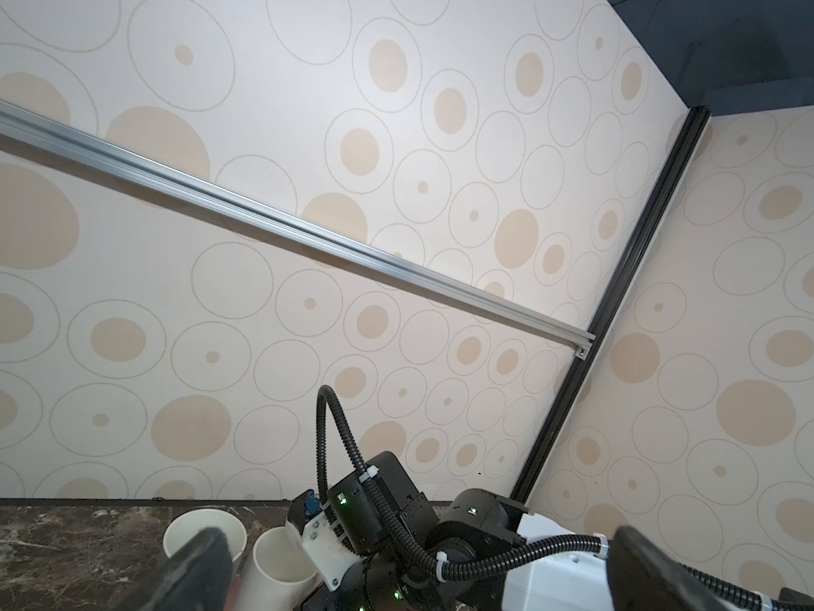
Q1. Is the white mug @ (276, 582) right of the gripper or left of it?
A1. Left, no doubt.

Q2. To aim at the white mug @ (276, 582), must I shift up or down in what my camera sees?
A2. Go down to aim at the white mug @ (276, 582).

